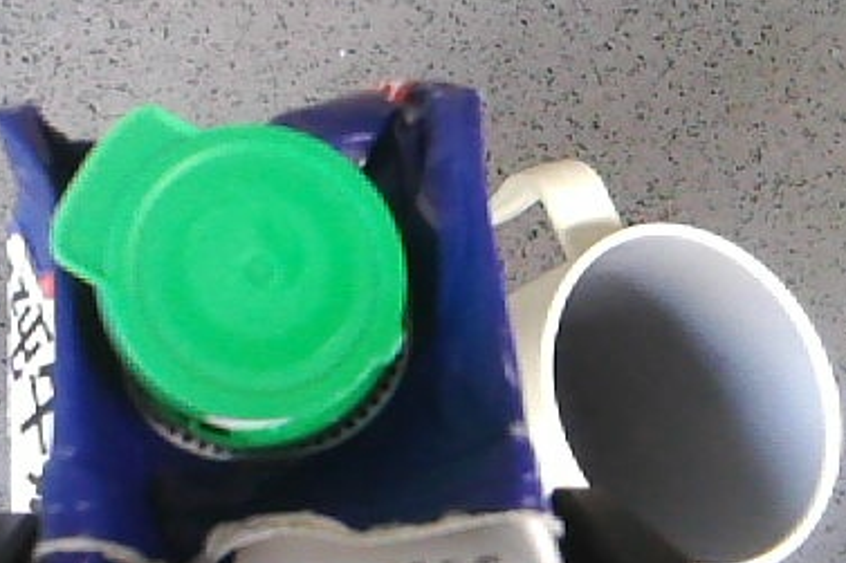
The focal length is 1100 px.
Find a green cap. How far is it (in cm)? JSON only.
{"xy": [236, 247], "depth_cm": 10.2}
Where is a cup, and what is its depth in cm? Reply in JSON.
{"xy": [678, 386], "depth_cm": 30.3}
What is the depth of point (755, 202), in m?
0.399
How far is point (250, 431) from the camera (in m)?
0.104
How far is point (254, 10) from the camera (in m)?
0.362
